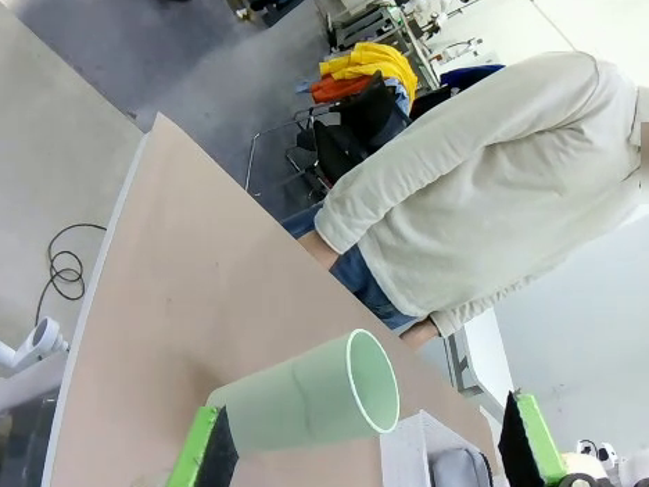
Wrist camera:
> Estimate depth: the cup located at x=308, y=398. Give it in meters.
Approximately 0.374 meters.
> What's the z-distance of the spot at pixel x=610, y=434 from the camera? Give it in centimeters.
The spot at pixel x=610, y=434 sits about 311.3 centimeters away.
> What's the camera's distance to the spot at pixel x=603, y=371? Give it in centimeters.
Estimated at 339.1 centimeters.
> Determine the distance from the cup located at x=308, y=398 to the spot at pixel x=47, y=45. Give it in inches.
Approximately 70.0 inches.
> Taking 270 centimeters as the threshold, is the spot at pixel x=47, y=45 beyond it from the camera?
No
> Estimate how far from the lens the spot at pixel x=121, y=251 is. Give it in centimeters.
I'd say 42.5 centimeters.
